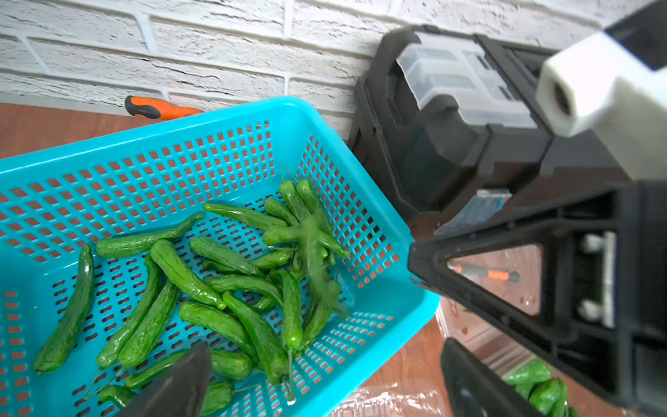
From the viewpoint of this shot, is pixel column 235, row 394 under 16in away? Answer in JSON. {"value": true}
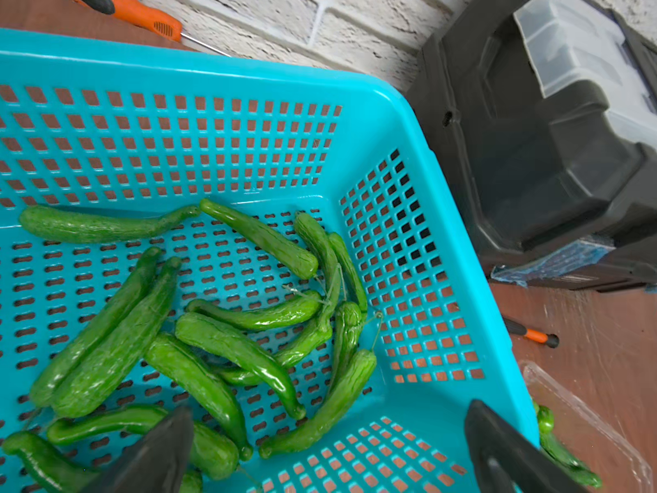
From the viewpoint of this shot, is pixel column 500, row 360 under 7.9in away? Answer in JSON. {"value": true}
